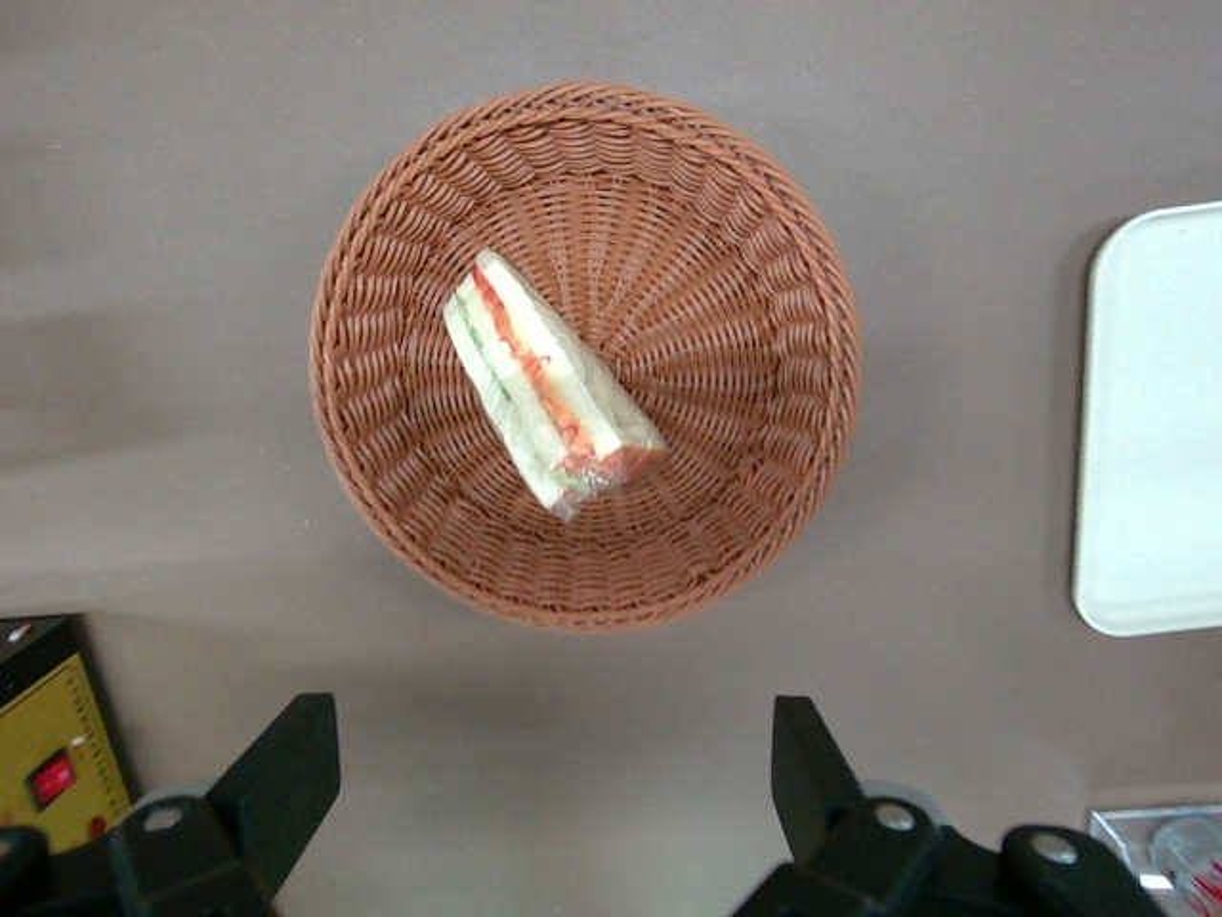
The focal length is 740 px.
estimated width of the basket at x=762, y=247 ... 289 millimetres
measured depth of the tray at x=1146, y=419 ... 446 millimetres
